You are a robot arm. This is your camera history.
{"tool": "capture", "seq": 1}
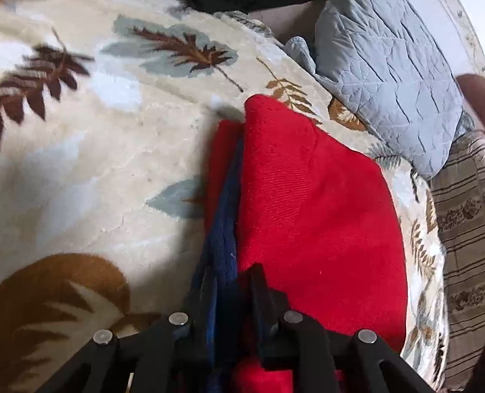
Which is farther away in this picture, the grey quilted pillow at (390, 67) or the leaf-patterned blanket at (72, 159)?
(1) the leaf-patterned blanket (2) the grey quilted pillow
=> (2)
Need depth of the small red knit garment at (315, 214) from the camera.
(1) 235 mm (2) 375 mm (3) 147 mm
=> (3)
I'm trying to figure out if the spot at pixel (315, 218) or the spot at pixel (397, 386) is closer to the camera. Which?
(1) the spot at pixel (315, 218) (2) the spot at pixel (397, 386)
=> (2)
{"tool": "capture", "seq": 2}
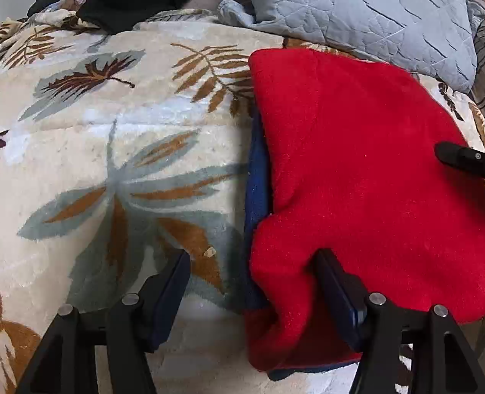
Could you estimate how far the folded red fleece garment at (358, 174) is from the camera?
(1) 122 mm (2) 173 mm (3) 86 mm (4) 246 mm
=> (1)
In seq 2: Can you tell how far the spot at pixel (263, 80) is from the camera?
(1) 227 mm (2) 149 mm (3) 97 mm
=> (2)
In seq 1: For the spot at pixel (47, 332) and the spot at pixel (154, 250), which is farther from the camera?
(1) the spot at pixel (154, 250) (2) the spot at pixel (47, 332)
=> (1)
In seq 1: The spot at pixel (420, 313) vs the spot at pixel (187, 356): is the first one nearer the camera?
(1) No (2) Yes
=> (1)
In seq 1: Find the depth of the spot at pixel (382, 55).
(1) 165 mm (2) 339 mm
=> (2)
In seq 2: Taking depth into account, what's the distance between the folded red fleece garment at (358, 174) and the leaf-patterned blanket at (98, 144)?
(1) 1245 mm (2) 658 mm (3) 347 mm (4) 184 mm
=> (4)
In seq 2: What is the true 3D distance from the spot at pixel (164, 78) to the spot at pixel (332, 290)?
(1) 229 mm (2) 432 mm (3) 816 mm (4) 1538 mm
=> (1)
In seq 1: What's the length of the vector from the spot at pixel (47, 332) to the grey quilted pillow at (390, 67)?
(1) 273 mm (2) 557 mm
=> (2)
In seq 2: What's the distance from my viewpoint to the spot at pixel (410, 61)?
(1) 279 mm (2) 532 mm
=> (1)
